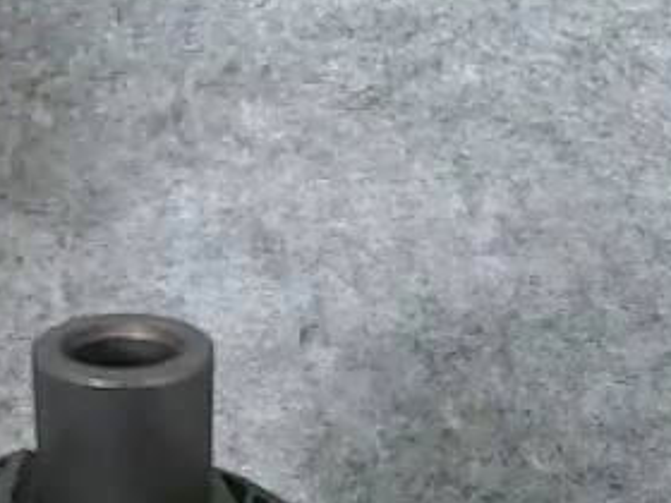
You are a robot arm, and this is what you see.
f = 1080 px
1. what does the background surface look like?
speckled, mottled grey
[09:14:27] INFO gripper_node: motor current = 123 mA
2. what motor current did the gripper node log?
123 mA
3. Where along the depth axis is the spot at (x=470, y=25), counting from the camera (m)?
0.295 m
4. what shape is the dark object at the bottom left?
it's a hollow cylinder with a thick round rim.
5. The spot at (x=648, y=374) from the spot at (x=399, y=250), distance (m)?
0.061 m
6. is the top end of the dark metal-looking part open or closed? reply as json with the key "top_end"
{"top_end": "open"}
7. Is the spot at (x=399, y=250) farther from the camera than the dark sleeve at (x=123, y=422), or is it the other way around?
the spot at (x=399, y=250)
